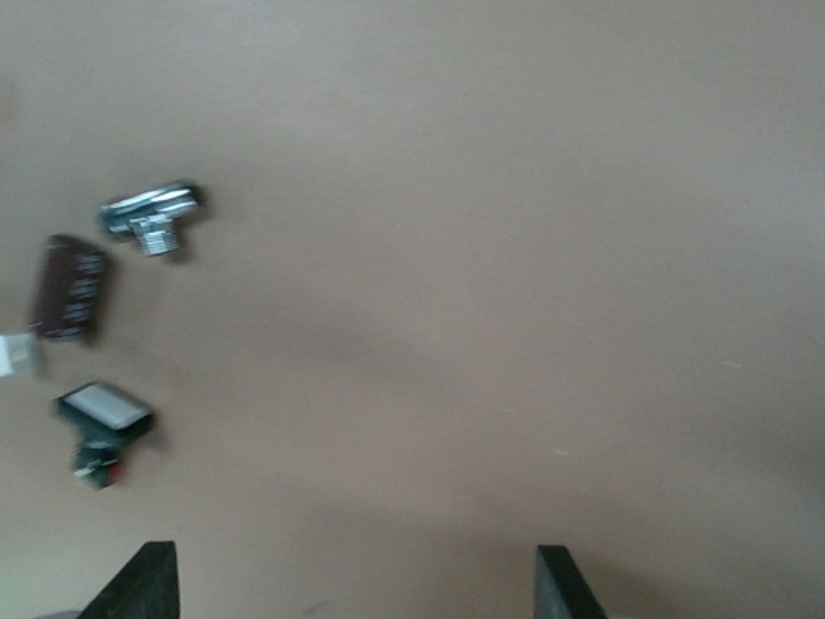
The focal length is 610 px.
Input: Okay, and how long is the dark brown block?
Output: Approximately 6.3 cm
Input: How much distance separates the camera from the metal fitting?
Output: Approximately 34.3 cm
